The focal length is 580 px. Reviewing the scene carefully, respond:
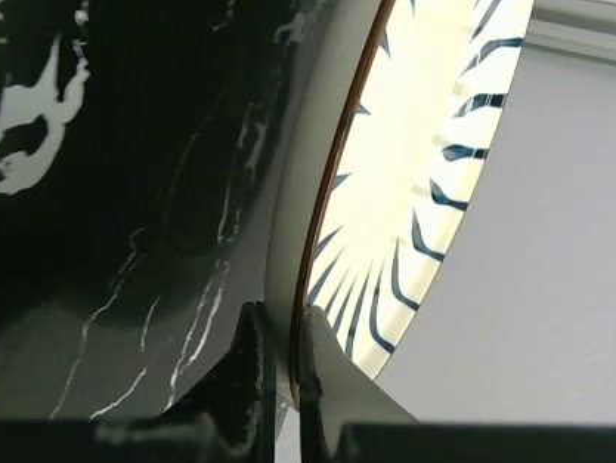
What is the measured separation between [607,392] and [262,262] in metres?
0.24

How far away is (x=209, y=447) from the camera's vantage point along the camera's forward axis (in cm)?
3.8

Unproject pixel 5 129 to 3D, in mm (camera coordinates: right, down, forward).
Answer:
(-49, -16, 92)

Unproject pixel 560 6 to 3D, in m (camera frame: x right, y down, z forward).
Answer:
(0.157, -0.140, 0.363)

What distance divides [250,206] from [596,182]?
10.23 inches

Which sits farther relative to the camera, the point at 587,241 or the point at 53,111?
the point at 587,241

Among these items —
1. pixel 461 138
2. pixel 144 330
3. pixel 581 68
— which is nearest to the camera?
pixel 144 330

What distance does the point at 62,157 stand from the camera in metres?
0.10

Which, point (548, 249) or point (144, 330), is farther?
point (548, 249)

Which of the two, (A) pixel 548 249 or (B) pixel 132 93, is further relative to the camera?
(A) pixel 548 249

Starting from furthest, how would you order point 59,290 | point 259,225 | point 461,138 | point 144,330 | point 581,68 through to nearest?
point 581,68, point 461,138, point 259,225, point 144,330, point 59,290

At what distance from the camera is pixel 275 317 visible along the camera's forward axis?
5.15 inches

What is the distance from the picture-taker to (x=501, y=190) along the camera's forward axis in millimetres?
372

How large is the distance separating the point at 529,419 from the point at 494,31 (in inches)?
9.22

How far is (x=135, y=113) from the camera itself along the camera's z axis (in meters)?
0.12

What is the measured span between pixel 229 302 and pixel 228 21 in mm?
97

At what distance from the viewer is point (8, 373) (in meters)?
0.11

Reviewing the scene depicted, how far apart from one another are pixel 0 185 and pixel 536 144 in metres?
0.34

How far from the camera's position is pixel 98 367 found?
0.451 ft

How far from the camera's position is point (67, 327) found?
4.79 inches

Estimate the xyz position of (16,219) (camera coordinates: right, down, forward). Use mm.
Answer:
(-51, -2, 100)

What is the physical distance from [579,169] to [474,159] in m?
0.16

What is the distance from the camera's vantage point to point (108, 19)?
0.11 metres
